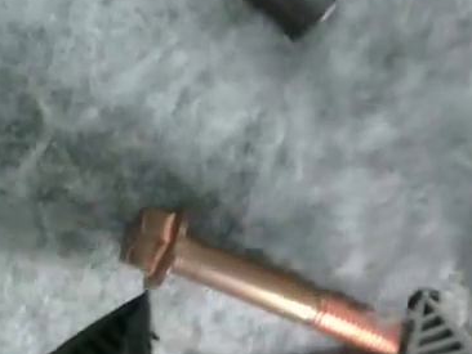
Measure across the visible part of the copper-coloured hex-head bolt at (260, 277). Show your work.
Real size ≈ 6.3 cm
Edge pixels: (125, 239), (367, 308)
Size in pixels = √((367 - 125)² + (308 - 239)²) = 252 px
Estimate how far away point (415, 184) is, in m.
0.139
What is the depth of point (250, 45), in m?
0.130
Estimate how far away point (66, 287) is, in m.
0.142
